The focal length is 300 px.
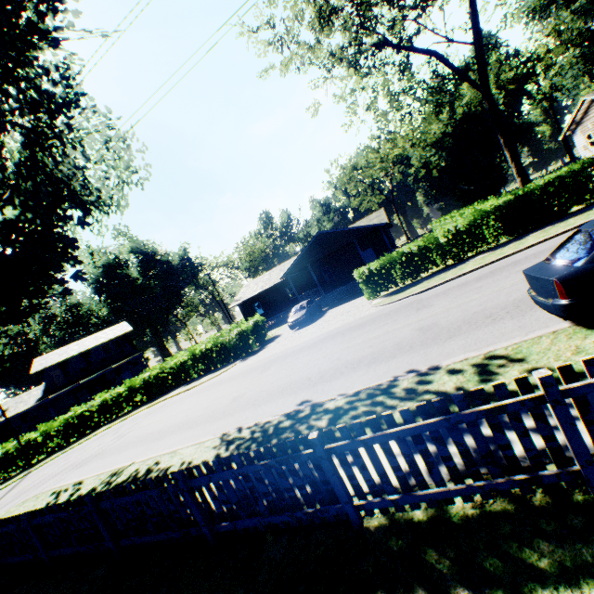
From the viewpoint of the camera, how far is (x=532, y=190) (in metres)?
15.4

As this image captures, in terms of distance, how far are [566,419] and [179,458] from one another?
9.21 meters

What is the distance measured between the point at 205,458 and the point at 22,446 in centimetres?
2198

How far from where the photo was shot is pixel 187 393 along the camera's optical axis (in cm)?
1955

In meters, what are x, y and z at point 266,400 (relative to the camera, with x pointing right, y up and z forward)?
(-1.05, -3.59, 10.30)

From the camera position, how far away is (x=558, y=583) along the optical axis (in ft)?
7.75

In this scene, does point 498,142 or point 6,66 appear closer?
point 6,66

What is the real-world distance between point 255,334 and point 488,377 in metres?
21.5

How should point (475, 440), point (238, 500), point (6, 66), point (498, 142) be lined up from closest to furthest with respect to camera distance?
point (475, 440), point (238, 500), point (6, 66), point (498, 142)

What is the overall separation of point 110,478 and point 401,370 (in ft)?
33.6

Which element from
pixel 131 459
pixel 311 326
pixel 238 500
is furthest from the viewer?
pixel 311 326

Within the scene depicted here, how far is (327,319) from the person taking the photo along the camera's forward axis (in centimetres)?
2094

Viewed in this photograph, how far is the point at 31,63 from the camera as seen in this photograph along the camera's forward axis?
8836mm

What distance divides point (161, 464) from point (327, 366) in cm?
605

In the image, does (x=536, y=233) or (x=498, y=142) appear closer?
(x=536, y=233)

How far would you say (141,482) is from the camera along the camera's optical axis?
200 inches

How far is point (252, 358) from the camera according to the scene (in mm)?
20078

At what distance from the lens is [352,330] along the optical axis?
13.9 meters

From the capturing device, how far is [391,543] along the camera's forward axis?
333cm

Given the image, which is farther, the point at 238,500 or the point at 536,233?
the point at 536,233

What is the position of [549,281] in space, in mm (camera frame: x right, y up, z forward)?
(4507, 273, 5293)

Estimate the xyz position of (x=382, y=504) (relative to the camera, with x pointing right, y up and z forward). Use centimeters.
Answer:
(104, -250, 358)

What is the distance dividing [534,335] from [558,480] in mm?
3710
